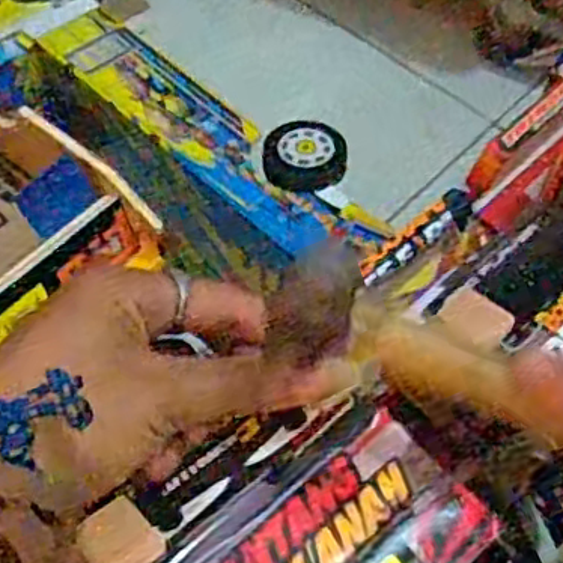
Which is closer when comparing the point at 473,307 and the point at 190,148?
the point at 473,307

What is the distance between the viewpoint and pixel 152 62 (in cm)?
63.8

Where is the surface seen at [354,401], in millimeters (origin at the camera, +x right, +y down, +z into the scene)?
(26, 42, 311)

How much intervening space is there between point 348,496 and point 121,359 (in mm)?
87

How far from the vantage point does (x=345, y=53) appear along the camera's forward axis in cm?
90.7

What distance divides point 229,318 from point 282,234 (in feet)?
0.829

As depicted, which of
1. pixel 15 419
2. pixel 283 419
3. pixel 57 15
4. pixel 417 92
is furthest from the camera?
pixel 417 92

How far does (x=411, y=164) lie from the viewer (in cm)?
88.9

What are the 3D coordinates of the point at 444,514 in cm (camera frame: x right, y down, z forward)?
(5.2, 7.4, 28.3)

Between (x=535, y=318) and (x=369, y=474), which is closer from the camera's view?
(x=369, y=474)

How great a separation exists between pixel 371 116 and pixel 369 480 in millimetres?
663

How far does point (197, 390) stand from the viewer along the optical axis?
0.297 metres

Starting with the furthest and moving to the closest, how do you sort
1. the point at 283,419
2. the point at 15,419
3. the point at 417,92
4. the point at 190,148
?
the point at 417,92 > the point at 190,148 > the point at 283,419 > the point at 15,419

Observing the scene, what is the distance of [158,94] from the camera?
0.621 metres

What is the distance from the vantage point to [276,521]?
28.5cm

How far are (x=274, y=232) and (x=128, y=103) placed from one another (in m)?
0.150

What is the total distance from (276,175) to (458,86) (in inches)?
11.90

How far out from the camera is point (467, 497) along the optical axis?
0.938 ft

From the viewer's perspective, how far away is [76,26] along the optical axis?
2.130 ft

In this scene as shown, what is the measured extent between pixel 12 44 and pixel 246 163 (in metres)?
0.211

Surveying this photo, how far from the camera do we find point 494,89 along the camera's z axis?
0.828m

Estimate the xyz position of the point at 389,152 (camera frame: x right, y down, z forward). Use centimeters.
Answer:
(11.4, -13.6, 90.6)

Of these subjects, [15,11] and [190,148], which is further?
[15,11]
